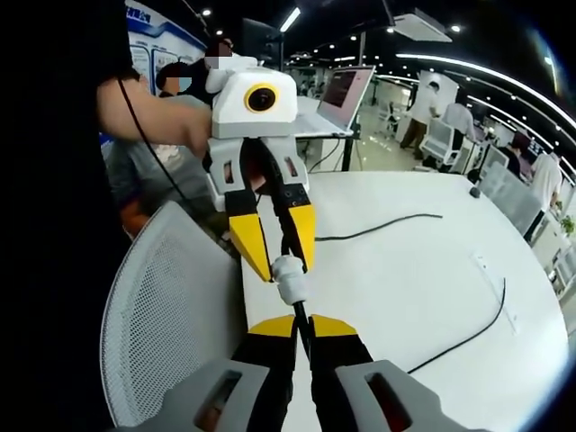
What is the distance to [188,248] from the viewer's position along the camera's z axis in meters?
0.272

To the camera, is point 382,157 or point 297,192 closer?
point 297,192

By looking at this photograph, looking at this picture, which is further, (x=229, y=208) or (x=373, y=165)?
(x=373, y=165)

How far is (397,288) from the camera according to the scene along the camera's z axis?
0.309m

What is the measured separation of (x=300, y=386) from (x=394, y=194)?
0.572 m

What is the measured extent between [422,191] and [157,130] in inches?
30.31

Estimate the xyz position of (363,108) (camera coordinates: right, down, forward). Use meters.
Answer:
(1.933, -3.305, 4.520)

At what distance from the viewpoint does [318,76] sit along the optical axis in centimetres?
405.7

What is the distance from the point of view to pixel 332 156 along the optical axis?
2.038 m

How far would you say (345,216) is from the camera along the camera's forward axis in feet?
1.509

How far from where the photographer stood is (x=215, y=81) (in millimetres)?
122

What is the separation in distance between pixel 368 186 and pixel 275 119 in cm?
49.4

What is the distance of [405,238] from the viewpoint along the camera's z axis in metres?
0.407

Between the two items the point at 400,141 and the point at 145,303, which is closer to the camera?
the point at 145,303

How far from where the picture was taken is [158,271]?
20.8 centimetres

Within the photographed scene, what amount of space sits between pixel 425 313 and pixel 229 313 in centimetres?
35.2

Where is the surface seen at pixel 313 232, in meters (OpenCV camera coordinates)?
(0.013, 0.007, 0.140)
